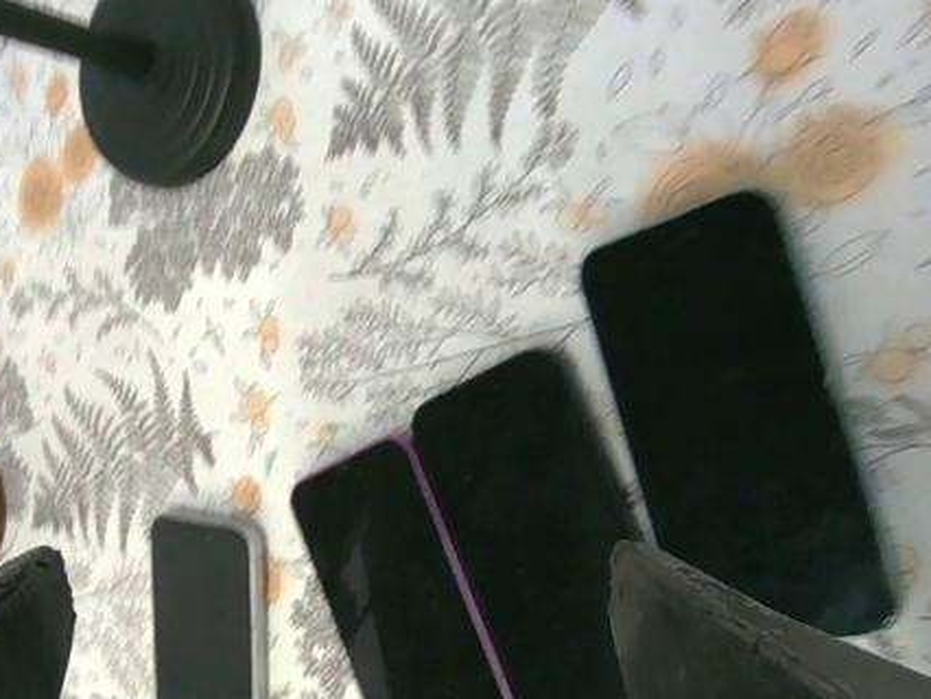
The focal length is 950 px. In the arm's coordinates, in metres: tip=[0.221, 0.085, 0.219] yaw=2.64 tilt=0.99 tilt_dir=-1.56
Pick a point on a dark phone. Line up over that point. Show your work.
Dark phone: pixel (508, 437)
Spot straight below the gripper: (720, 469)
Error right in the image: about -0.078 m
Error up in the image: about 0.009 m
Image right, in the arm's axes = (cos(yaw), sin(yaw)) = (cos(2.64), sin(2.64)) = (-0.877, 0.481)
Image up, in the arm's axes = (-sin(yaw), cos(yaw)) = (-0.481, -0.877)
Move = error right * image right + error up * image up = -0.078 * (-0.877, 0.481) + 0.009 * (-0.481, -0.877) = (0.064, -0.045) m
Goal = tip + move = (0.221, 0.085) + (0.064, -0.045) = (0.285, 0.040) m
Distance to move = sqrt(0.064^2 + (-0.045)^2) = 0.078 m
Lined up before moving (within 0.02 m)? 0.078 >= 0.02, so no
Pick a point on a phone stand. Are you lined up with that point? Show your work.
Phone stand: pixel (165, 49)
Spot straight below the gripper: (720, 469)
Error right in the image: about -0.248 m
Error up in the image: about 0.187 m
Image right, in the arm's axes = (cos(yaw), sin(yaw)) = (cos(2.64), sin(2.64)) = (-0.877, 0.481)
Image up, in the arm's axes = (-sin(yaw), cos(yaw)) = (-0.481, -0.877)
Move = error right * image right + error up * image up = -0.248 * (-0.877, 0.481) + 0.187 * (-0.481, -0.877) = (0.128, -0.283) m
Goal = tip + move = (0.221, 0.085) + (0.128, -0.283) = (0.349, -0.198) m
Distance to move = sqrt(0.128^2 + (-0.283)^2) = 0.311 m
Lined up (within 0.02 m)? 0.311 >= 0.02, so no
